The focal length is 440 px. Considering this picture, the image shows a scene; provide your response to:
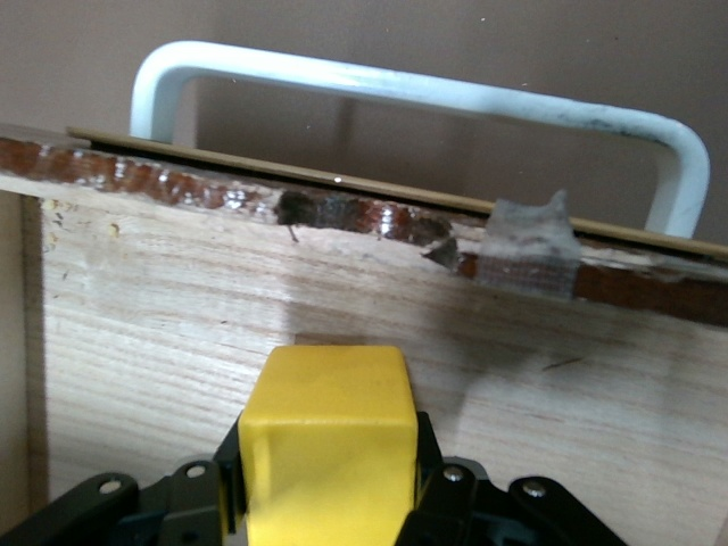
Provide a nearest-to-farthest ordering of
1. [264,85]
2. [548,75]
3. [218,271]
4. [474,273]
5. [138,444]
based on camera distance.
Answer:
[474,273], [218,271], [138,444], [548,75], [264,85]

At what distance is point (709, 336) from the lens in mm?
159

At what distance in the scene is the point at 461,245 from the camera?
0.099m

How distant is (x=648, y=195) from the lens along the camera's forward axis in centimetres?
25.2

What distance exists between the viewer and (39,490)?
21.8cm

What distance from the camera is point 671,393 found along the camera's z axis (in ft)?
0.546

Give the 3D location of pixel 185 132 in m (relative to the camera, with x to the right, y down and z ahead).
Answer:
(-0.117, -0.092, 0.283)

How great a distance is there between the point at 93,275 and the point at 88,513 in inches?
4.58

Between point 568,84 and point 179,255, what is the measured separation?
222mm

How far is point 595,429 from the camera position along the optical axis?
0.573 ft

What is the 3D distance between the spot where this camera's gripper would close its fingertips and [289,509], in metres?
0.040

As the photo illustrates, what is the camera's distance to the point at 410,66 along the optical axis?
253mm

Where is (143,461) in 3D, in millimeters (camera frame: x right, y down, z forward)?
(-106, 89, 208)

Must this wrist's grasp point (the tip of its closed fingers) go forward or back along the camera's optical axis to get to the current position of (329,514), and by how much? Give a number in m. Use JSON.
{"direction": "back", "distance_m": 0.037}

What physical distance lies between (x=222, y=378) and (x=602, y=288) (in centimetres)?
15.5

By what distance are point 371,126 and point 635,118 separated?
17.2cm

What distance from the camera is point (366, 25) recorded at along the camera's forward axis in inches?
9.87

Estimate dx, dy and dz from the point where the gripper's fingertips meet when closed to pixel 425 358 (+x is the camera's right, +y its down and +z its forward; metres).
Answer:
(0.034, -0.026, 0.012)

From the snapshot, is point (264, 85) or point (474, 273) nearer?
point (474, 273)

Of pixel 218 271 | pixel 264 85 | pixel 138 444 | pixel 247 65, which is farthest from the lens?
pixel 264 85

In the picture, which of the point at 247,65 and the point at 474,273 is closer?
the point at 474,273

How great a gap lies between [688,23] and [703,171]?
170mm

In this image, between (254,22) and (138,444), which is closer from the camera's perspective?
(138,444)

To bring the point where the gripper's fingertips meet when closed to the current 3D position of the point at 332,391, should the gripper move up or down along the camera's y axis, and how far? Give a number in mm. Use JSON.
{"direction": "up", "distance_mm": 24}

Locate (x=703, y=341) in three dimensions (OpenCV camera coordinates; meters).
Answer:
(0.124, 0.025, 0.160)

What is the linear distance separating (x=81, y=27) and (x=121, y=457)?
261 millimetres

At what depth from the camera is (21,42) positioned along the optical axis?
0.936ft
